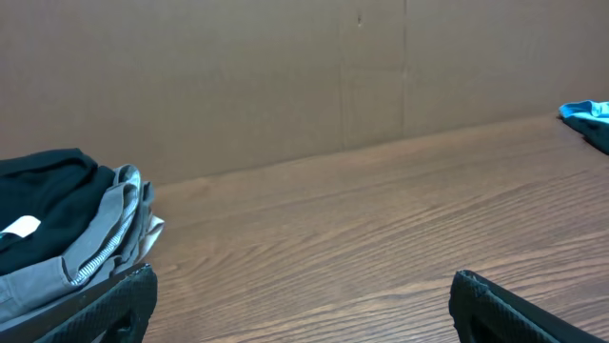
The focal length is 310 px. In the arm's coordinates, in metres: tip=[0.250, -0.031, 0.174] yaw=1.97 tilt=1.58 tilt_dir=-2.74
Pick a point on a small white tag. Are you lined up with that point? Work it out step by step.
Small white tag: pixel (24, 227)
Going straight down, the gripper lands: below the picture
Gap right in the picture ≈ -0.300 m
Gap up in the picture ≈ 0.189 m
Picture right, in the arm's axes = (cos(yaw), sin(yaw)) = (cos(1.97), sin(1.97)) = (-0.389, 0.921)
Picture up, in the arm's axes = (-sin(yaw), cos(yaw)) = (-0.921, -0.389)
Move = gap right × picture right + gap up × picture up = -0.300 × (-0.389, 0.921) + 0.189 × (-0.921, -0.389) = (-0.057, -0.350) m
New position = tip + move = (0.250, -0.031) + (-0.057, -0.350) = (0.193, -0.381) m
Distance to move = √((-0.057)² + (-0.350)²) = 0.355 m
Lined up (within 0.02 m)? 0.355 ≥ 0.02, so no
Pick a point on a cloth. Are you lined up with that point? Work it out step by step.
Cloth: pixel (55, 184)
Going straight down, the gripper lands: below the picture
Gap right in the picture ≈ -0.294 m
Gap up in the picture ≈ 0.238 m
Picture right, in the arm's axes = (cos(yaw), sin(yaw)) = (cos(1.97), sin(1.97)) = (-0.389, 0.921)
Picture up, in the arm's axes = (-sin(yaw), cos(yaw)) = (-0.921, -0.389)
Move = gap right × picture right + gap up × picture up = -0.294 × (-0.389, 0.921) + 0.238 × (-0.921, -0.389) = (-0.105, -0.363) m
New position = tip + move = (0.250, -0.031) + (-0.105, -0.363) = (0.145, -0.394) m
Distance to move = √((-0.105)² + (-0.363)²) = 0.378 m
Lined up (within 0.02 m)? 0.378 ≥ 0.02, so no
